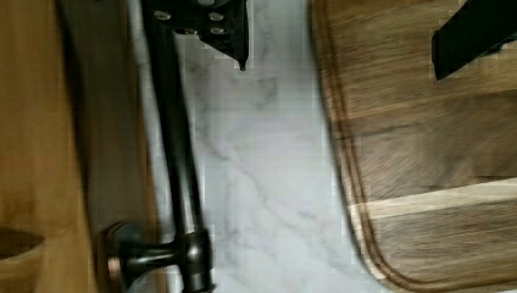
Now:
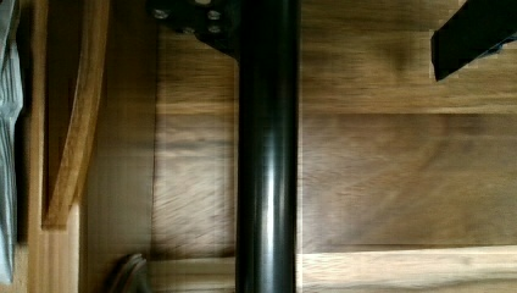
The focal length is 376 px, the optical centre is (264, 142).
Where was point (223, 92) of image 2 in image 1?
[400, 95]
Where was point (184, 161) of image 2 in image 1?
[384, 139]
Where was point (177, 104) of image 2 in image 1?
[374, 107]
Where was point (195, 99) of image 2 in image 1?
[384, 102]
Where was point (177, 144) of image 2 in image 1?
[378, 130]
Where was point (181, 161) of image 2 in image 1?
[382, 140]
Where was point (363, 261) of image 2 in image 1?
[505, 185]
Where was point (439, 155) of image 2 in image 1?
out of view
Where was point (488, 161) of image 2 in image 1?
out of view
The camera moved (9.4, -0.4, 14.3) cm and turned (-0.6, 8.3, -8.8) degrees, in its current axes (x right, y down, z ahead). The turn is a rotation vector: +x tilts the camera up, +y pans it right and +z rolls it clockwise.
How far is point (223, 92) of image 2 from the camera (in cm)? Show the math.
In image 1: (400, 95)
Lens distortion: small
With the camera's turn undone = (400, 95) rotated by (0.6, -8.3, 8.8) degrees = (347, 109)
Disparity in x = 347 - 223 = 124 px
Pixels from centre = 347 - 264 = 83 px
Depth = (focal length * move right - pixels from centre * move ahead) / disparity = (376 * 9.4 - 83 * 14.3) / 124 = (3534.4 - 1186.9) / 124 = 2347.5 / 124 = 18.9 cm
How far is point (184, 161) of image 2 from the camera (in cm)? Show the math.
In image 1: (384, 139)
Lens distortion: small
With the camera's turn undone = (384, 139) rotated by (0.6, -8.3, 8.8) degrees = (326, 149)
Disparity in x = 326 - 184 = 142 px
Pixels from centre = 326 - 264 = 62 px
Depth = (focal length * move right - pixels from centre * move ahead) / disparity = (376 * 9.4 - 62 * 14.3) / 142 = (3534.4 - 886.6) / 142 = 2647.8 / 142 = 18.6 cm
